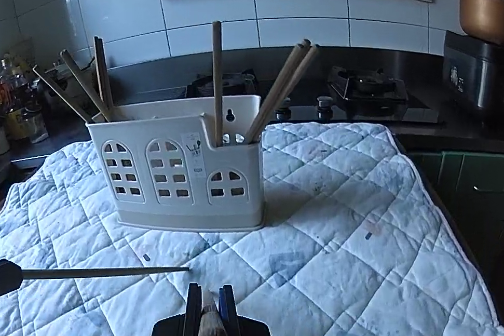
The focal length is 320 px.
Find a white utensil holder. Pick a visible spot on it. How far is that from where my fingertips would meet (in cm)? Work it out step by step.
Where the fingertips would meet: at (208, 302), depth ≈ 12.9 cm
White utensil holder: at (167, 176), depth ≈ 34.7 cm
Forward = object depth - fingertip depth = 34.7 - 12.9 = 21.8 cm
Right of the fingertips ≈ -4.2 cm
Down from the fingertips ≈ -7.8 cm
Distance = sqrt(forward^2 + right^2 + down^2) = sqrt(21.8^2 + (-4.2)^2 + (-7.8)^2) = 23.5 cm
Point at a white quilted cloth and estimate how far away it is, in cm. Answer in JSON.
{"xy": [357, 274], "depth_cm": 28.7}
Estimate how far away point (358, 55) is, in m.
0.926
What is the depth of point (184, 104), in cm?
35.7
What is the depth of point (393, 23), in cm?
84.0
